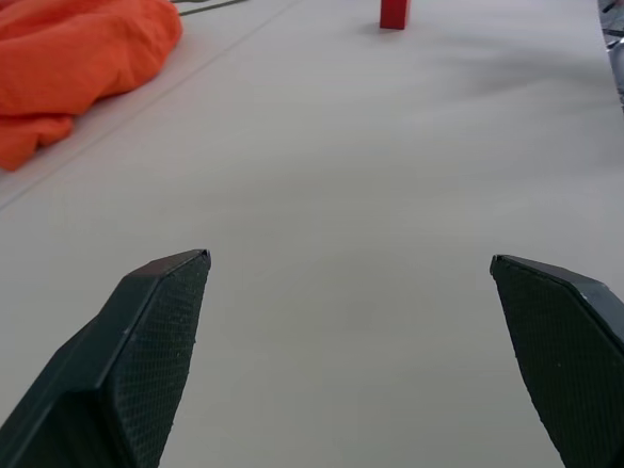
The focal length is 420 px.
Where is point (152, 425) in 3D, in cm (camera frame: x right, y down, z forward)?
(-2.6, 3.2, 6.9)

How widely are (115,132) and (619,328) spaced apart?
0.405 meters

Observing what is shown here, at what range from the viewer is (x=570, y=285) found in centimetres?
7.4

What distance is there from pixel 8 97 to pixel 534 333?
40.3 cm

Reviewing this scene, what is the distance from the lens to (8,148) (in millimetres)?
335

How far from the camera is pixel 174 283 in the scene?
0.261ft

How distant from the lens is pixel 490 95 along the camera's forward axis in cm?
39.0

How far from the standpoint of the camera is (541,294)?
81mm

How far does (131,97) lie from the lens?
0.439 m

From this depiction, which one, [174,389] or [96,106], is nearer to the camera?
[174,389]

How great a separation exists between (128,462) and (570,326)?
0.075 metres

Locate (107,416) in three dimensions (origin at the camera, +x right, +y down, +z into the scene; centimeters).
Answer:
(-2.8, 2.5, 5.8)

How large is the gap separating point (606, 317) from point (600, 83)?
1.451ft

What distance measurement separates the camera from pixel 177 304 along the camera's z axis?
0.265 feet

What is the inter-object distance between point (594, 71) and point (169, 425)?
51.2cm

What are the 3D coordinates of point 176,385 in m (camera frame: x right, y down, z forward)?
(-0.026, 0.029, 0.080)

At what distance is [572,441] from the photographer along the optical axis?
69 millimetres

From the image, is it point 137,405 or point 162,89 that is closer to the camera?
point 137,405

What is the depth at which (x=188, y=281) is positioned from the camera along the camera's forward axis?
88mm
